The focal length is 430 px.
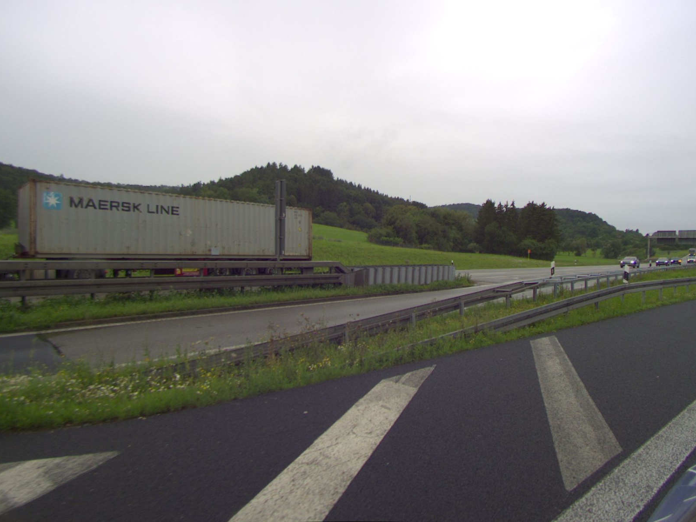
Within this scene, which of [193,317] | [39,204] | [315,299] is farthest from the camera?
[39,204]

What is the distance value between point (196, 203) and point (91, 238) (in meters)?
4.24

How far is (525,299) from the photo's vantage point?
1368 centimetres

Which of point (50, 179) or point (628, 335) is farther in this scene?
point (50, 179)

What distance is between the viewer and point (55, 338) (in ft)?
24.9

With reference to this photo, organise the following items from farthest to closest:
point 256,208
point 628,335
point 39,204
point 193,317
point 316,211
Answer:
point 316,211, point 256,208, point 39,204, point 193,317, point 628,335

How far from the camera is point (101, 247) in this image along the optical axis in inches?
633

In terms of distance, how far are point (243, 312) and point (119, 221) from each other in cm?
848

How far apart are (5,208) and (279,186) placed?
8.80 metres

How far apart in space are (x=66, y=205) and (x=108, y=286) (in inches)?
275

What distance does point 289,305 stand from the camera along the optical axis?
12.4m

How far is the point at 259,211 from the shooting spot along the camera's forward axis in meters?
20.8

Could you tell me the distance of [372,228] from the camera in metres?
72.4

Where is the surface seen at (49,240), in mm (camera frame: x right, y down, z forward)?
(-10186, -688, 14927)

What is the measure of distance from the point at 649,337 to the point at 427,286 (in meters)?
10.6

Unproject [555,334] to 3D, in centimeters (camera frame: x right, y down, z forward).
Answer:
(408, 138, 845)

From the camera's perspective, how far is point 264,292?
13.0 metres

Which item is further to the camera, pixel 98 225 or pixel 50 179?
pixel 98 225

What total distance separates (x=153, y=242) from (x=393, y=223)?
2528 inches

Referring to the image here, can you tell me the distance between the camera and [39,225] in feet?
52.7

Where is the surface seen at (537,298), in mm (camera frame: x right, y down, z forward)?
(5766, 1089, 13017)

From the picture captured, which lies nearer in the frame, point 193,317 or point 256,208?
point 193,317

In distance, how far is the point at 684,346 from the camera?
290 inches
